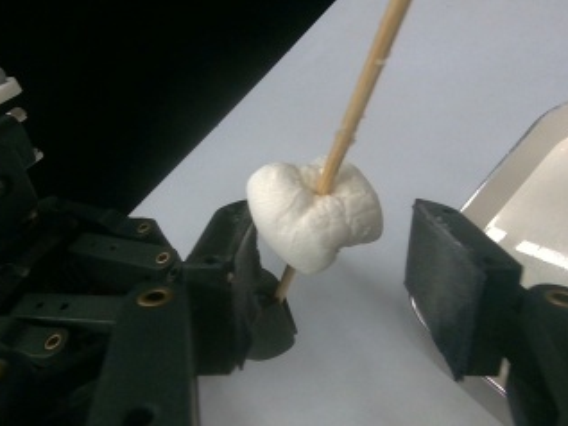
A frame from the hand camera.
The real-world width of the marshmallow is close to 25 millimetres.
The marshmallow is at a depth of 78 millimetres.
